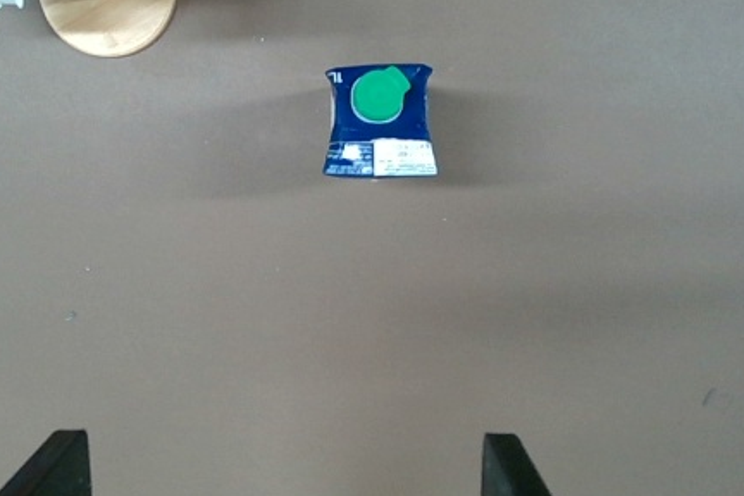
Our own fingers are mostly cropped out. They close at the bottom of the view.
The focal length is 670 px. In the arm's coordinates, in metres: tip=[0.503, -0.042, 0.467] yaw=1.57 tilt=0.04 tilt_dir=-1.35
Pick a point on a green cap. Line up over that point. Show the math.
Green cap: at (381, 88)
Where the gripper would land: (337, 238)
Error right in the image ≈ 0.035 m
Error up in the image ≈ 0.119 m
Image right, in the arm's axes = (cos(yaw), sin(yaw)) = (cos(1.57), sin(1.57)) = (0.001, 1.000)
Image up, in the arm's axes = (-sin(yaw), cos(yaw)) = (-1.000, 0.001)
Move = error right × image right + error up × image up = 0.035 × (0.001, 1.000) + 0.119 × (-1.000, 0.001) = (-0.119, 0.035) m
Goal = tip + move = (0.503, -0.042) + (-0.119, 0.035) = (0.384, -0.007) m
Length of the move = √((-0.119)² + 0.035²) = 0.124 m
Lined up to begin with (within 0.02 m)? 0.124 ≥ 0.02, so no
